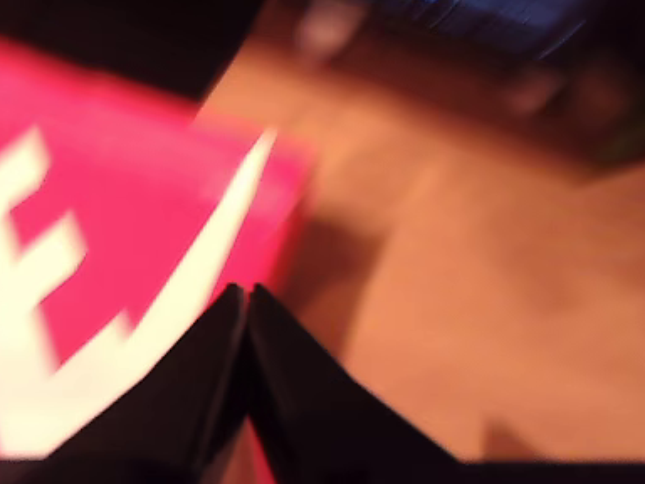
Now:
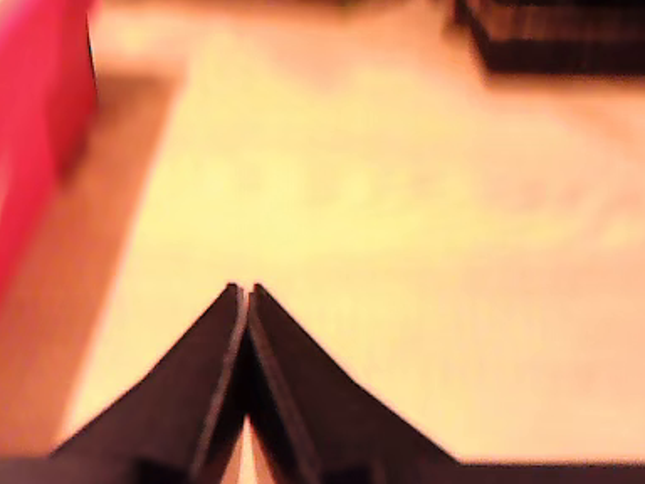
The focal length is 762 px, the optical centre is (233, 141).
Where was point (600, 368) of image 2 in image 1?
out of view
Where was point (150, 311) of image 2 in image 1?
out of view
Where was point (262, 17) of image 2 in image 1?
[491, 152]
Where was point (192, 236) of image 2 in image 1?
out of view
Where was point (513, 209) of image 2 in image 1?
out of view
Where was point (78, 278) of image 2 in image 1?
out of view
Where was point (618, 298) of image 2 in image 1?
out of view
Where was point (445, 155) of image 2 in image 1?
out of view
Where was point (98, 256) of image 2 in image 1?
out of view
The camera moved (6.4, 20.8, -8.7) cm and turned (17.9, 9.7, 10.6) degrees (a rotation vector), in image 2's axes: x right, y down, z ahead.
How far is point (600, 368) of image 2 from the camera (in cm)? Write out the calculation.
In image 1: out of view, so can't triangulate
Depth by eye ~ 28.0 cm
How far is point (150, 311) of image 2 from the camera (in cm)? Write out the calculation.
In image 1: out of view, so can't triangulate
Depth by eye ~ 30.9 cm
